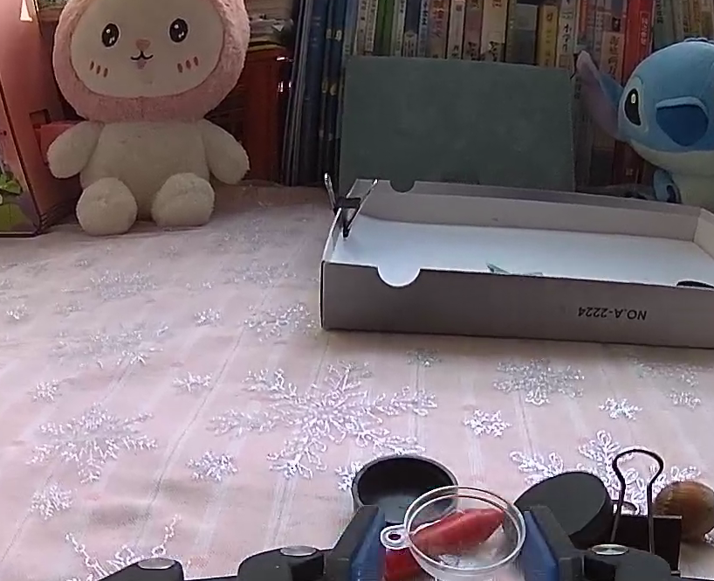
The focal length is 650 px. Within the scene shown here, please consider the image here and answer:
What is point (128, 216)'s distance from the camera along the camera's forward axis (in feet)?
1.64

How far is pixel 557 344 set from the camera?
1.046 feet

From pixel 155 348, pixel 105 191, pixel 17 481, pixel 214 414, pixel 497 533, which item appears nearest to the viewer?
pixel 497 533

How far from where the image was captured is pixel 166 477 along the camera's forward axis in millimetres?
216

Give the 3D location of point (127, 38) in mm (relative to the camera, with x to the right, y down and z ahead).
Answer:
(-184, -199, 464)

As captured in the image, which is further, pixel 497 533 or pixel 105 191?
pixel 105 191

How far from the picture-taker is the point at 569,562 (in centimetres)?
9.8

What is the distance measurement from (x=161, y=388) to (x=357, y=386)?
86 mm

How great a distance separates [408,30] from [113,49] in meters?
0.29

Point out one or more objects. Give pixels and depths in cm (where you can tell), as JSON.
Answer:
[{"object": "nut", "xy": [689, 511], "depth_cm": 18.0}, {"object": "binder clip", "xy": [642, 513]}, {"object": "snowflake cloth", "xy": [113, 373], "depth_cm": 28.6}, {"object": "black cap", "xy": [404, 481], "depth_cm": 20.5}, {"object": "clear round dish", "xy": [464, 536]}]

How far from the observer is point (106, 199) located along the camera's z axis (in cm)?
48.9

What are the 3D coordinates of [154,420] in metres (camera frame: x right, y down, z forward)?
(-0.082, 0.050, 0.249)

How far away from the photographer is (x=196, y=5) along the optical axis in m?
0.47

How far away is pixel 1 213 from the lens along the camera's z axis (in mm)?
515

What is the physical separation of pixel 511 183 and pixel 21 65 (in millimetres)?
463

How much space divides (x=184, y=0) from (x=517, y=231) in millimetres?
328

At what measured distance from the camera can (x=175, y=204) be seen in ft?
1.65

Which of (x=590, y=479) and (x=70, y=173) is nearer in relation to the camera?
(x=590, y=479)
